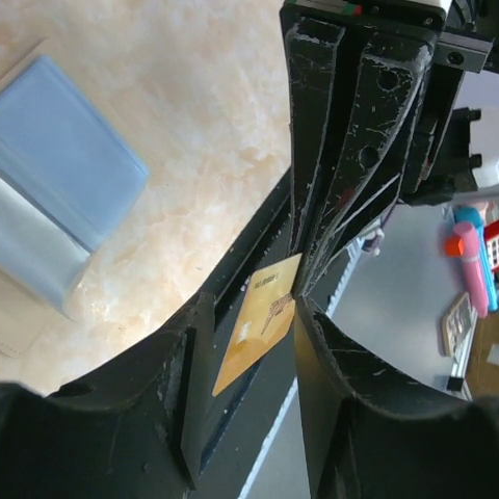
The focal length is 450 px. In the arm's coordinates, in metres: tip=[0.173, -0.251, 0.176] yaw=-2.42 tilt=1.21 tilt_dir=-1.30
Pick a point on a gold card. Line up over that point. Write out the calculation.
Gold card: pixel (266, 316)
Where the gripper would land: (35, 307)
Offset right in the image ≈ 0.039 m
Offset up in the image ≈ -0.004 m
Image right, in the arm's axes = (cos(yaw), sin(yaw)) = (cos(-2.42), sin(-2.42)) = (-0.751, -0.661)
Image up, in the arm's axes = (-sin(yaw), cos(yaw)) = (0.661, -0.751)
Move = offset right * image right + offset up * image up = 0.039 * (-0.751, -0.661) + (-0.004) * (0.661, -0.751) = (-0.032, -0.023) m
Goal = tip + move = (0.173, -0.251) + (-0.032, -0.023) = (0.141, -0.274) m
Distance to move = sqrt((-0.032)^2 + (-0.023)^2) = 0.039 m
Lined up before moving (within 0.02 m)? 0.039 >= 0.02, so no
